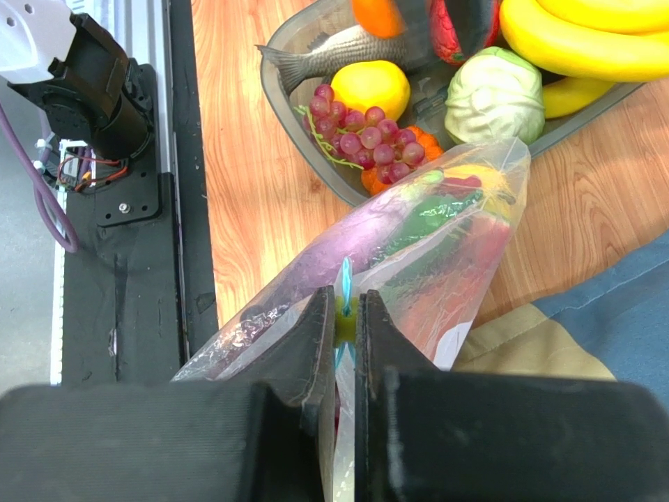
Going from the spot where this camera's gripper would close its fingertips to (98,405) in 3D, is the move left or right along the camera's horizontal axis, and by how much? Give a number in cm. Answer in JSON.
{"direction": "left", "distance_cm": 2.0}

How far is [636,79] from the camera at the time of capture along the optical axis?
1.132 ft

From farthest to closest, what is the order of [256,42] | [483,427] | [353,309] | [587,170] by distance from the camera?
1. [256,42]
2. [587,170]
3. [353,309]
4. [483,427]

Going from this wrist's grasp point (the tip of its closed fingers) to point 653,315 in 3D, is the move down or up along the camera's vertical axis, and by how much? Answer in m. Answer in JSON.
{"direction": "down", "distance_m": 0.025}

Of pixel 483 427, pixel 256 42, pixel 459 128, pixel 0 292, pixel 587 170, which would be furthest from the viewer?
pixel 256 42

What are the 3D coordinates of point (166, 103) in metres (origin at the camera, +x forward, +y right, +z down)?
(0.528, -0.197, -0.173)

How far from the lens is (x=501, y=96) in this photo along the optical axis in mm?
364

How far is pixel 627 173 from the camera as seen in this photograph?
1.402 ft

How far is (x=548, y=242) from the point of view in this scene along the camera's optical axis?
417mm

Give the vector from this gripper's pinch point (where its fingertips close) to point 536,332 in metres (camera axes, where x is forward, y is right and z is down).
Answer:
(0.180, 0.147, 0.044)

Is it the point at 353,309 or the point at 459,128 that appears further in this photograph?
the point at 459,128

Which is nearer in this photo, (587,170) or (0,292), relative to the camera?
(587,170)

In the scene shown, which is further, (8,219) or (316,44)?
(8,219)

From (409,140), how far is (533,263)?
0.540 feet

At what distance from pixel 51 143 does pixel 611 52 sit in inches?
22.57

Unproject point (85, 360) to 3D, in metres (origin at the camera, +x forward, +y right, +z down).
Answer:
(0.436, -0.240, 0.106)

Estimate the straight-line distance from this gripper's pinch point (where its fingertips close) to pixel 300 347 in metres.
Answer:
0.05

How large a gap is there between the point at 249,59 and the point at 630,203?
0.44 m

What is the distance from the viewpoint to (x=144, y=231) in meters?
0.47

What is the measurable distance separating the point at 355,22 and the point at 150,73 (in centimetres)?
25.3

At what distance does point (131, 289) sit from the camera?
45.6cm

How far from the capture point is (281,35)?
434mm

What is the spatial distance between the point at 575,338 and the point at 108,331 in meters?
0.41

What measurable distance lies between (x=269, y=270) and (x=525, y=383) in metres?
0.42

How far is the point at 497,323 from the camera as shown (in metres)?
0.35

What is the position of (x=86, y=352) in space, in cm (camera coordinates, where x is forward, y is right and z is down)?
(43.9, -24.0, 9.8)

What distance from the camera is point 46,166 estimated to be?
1.677 feet
